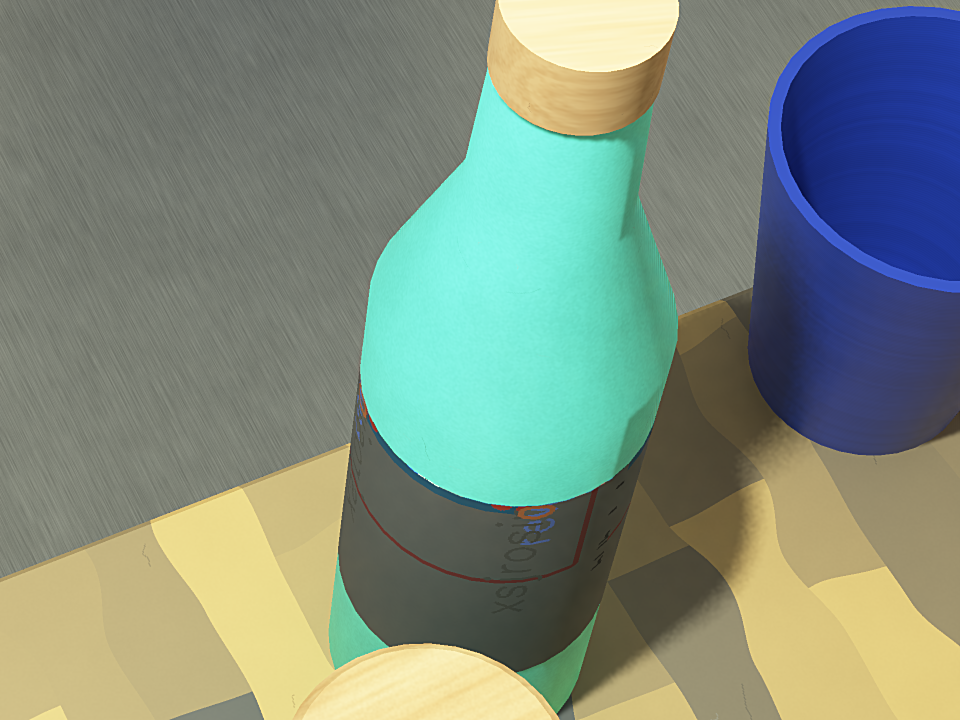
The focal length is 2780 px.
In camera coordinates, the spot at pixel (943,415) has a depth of 67.6 cm.
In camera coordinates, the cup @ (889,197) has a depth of 69.3 cm.
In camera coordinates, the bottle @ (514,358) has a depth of 50.6 cm.
